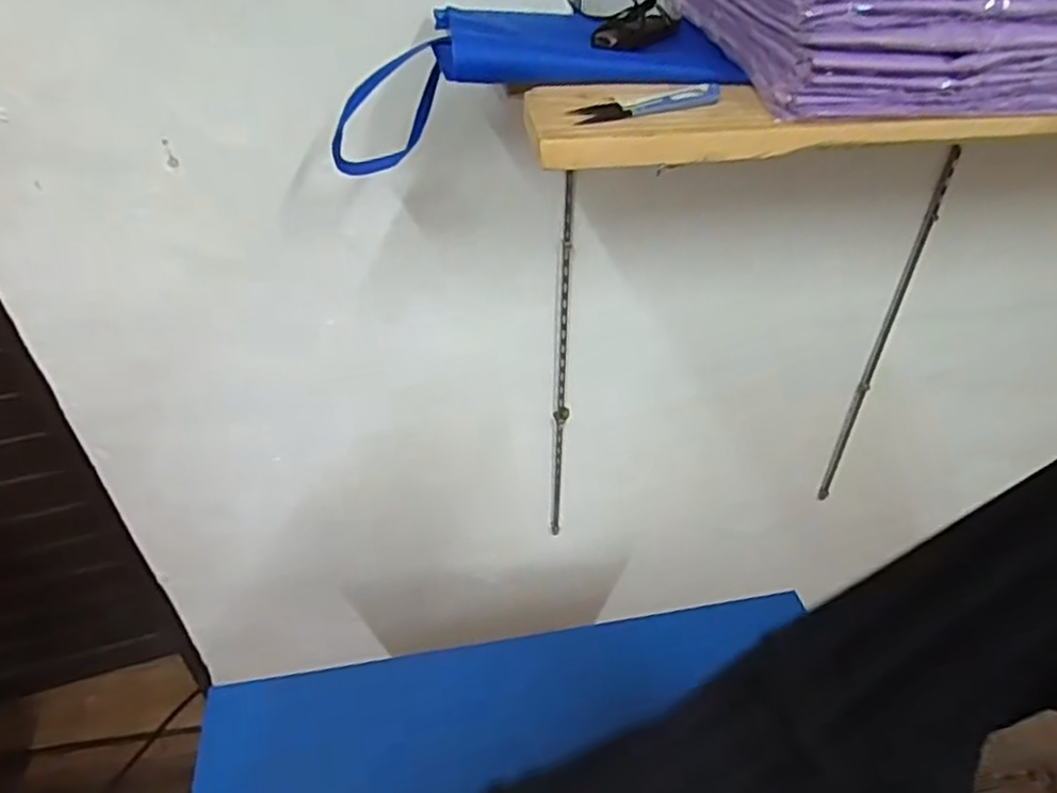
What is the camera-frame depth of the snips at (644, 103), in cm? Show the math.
Opposite edges: (570, 115), (721, 88)
True span across the view ≈ 11.4 cm
Span in pixels = √((721 - 570)² + (115 - 88)²) = 153 px
Focal length ≈ 740 px
Depth = focal length · true span / span in pixels = 740 · 11.4 / 153 = 55.1 cm
